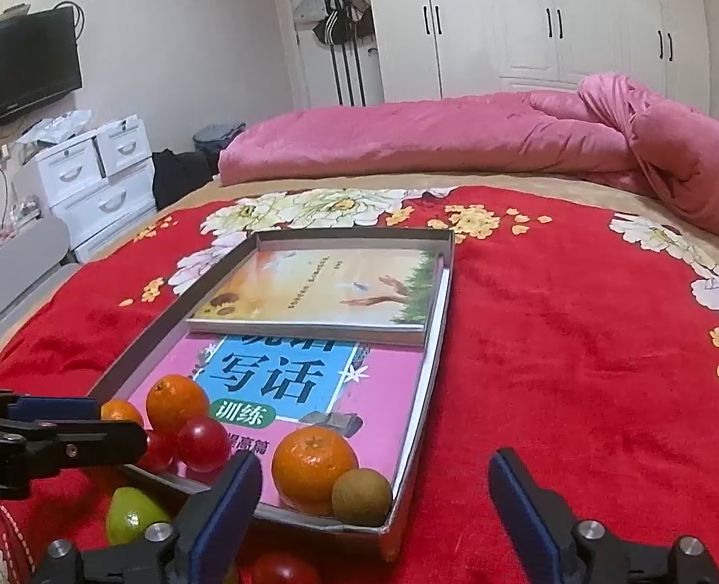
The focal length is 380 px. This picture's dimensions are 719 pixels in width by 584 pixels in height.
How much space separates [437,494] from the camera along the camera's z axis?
0.157 m

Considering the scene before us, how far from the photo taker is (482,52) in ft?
6.786

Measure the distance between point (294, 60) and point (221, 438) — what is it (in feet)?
12.017

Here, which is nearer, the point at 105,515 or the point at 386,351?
the point at 105,515

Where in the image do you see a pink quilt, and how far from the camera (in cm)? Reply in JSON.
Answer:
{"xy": [505, 132], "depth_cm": 64.8}

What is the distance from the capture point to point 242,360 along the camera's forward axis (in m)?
0.267

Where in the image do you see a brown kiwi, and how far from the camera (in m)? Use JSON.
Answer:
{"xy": [361, 497], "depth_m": 0.128}

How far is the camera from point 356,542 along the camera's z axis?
12.3cm

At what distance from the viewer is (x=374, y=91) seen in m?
3.015

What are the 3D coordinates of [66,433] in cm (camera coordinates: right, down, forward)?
(-11.5, 4.8, 10.5)

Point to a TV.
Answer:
[4, 85]

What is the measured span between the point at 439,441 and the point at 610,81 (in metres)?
0.916

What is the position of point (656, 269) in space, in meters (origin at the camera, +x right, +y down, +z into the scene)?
(0.282, -0.035, 0.280)

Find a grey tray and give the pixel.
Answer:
(431, 354)

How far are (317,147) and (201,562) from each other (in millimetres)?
804

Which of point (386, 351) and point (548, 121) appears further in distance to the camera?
point (548, 121)

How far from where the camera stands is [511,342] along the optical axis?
0.786 feet

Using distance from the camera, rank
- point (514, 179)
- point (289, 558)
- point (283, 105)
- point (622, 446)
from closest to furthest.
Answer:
point (289, 558), point (622, 446), point (514, 179), point (283, 105)

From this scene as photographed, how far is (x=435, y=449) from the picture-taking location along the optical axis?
0.181m

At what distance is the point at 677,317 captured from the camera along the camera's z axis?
22.3cm

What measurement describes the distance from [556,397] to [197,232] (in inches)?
20.36
